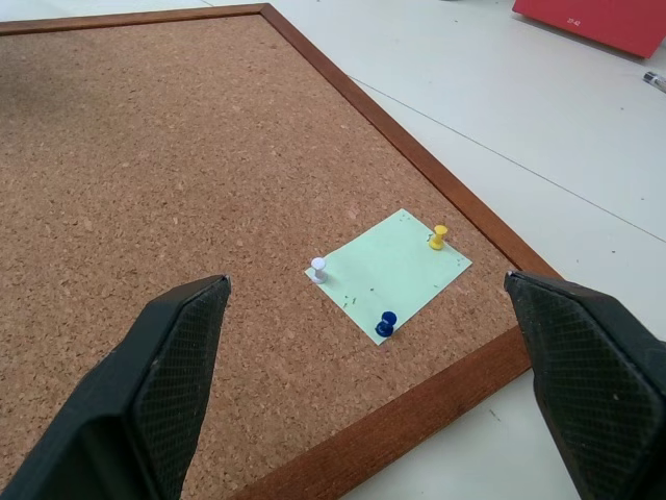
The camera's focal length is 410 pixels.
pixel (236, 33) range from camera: 34.4 centimetres
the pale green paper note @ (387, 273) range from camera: 20.1 centimetres
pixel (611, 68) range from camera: 43.5 centimetres
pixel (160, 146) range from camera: 23.8 centimetres
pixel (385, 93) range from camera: 32.9 centimetres
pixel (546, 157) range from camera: 30.3 centimetres
